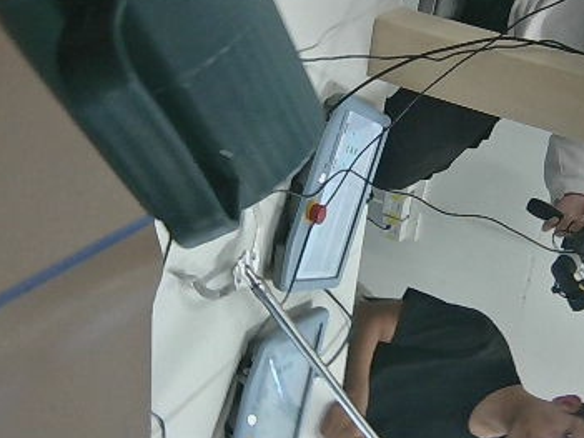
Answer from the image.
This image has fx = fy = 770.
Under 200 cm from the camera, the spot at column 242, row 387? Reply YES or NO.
YES
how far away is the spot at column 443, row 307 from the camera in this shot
Approx. 181.3 cm
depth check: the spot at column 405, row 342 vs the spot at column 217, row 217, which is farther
The spot at column 405, row 342
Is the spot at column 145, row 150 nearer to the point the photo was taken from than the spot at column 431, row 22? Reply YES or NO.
YES
